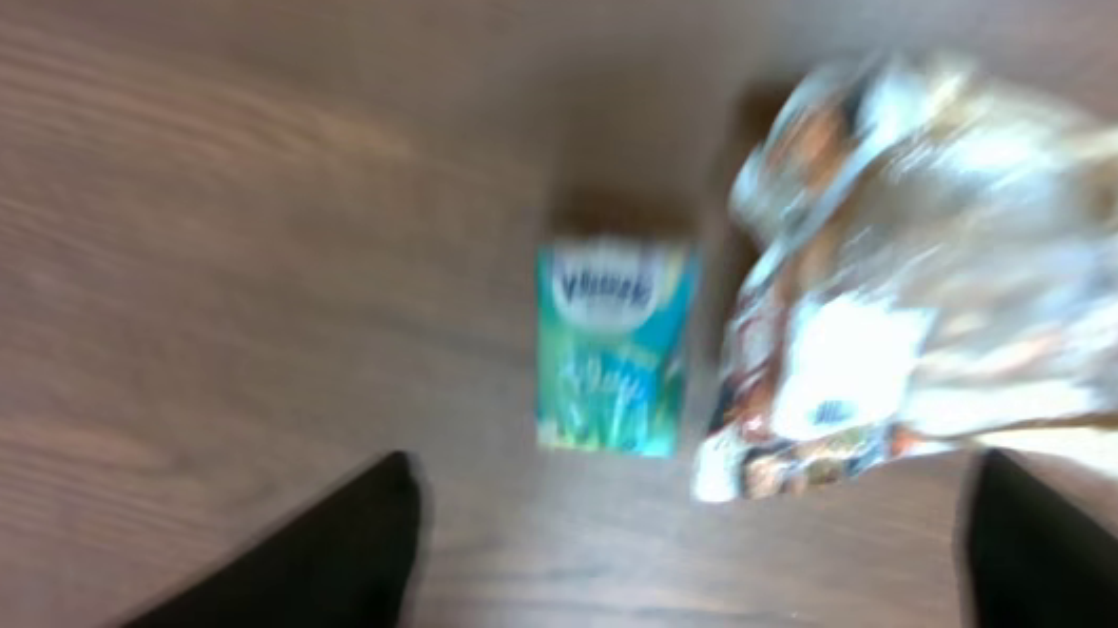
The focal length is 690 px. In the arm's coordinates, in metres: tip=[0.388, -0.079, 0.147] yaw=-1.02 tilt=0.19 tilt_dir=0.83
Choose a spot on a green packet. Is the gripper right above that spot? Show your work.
Green packet: pixel (617, 283)
Going straight down, the gripper lands at: (679, 230)
Gap right in the image ~ -0.019 m
Gap up in the image ~ -0.012 m
Image right, in the arm's axes = (cos(yaw), sin(yaw)) = (cos(-1.02), sin(-1.02)) = (0.523, -0.852)
Image up, in the arm's axes = (-sin(yaw), cos(yaw)) = (0.852, 0.523)
Move = gap right * image right + gap up * image up = -0.019 * (0.523, -0.852) + (-0.012) * (0.852, 0.523) = (-0.020, 0.010) m
Goal = tip + move = (0.388, -0.079) + (-0.020, 0.010) = (0.368, -0.069) m
Distance to move = sqrt((-0.020)**2 + 0.010**2) = 0.022 m
Lined up (within 0.02 m)? 0.022 >= 0.02, so no
